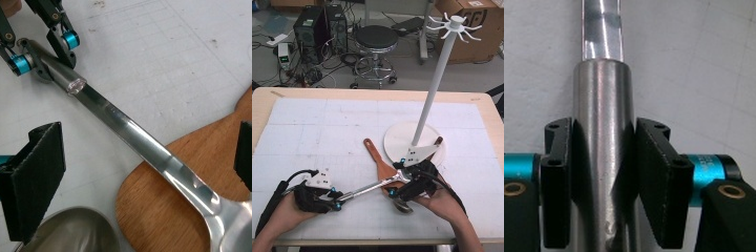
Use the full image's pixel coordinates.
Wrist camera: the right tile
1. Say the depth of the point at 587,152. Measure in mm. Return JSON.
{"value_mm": 88}
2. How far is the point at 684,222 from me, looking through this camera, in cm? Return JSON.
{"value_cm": 7.6}
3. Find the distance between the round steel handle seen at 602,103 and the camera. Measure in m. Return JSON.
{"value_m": 0.093}
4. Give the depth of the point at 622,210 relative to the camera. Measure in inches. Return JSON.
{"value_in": 3.2}
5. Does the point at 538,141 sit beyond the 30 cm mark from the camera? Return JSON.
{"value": false}
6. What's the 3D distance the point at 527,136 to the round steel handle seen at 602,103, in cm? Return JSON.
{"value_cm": 3.8}
